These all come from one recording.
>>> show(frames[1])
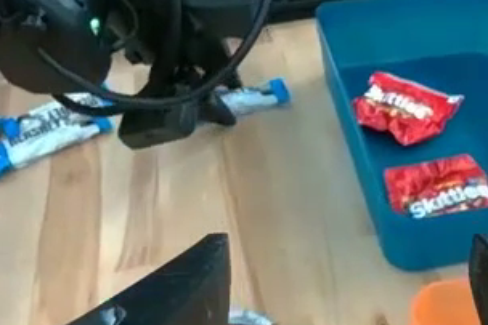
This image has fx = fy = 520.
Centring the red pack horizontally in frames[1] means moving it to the left.
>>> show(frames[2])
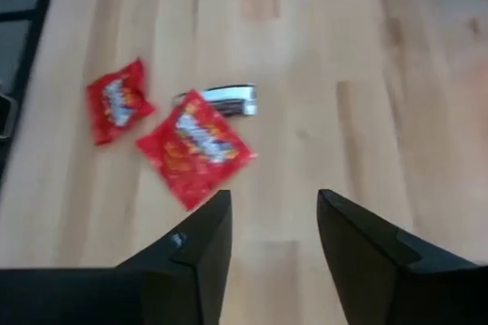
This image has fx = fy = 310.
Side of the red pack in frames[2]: left.
